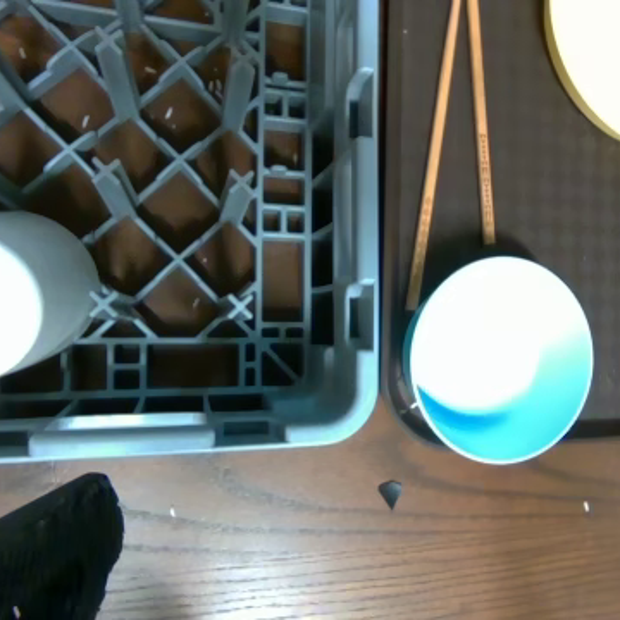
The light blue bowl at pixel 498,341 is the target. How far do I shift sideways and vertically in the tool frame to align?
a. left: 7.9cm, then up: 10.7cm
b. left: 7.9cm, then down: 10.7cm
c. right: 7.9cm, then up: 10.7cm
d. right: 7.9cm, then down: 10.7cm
d
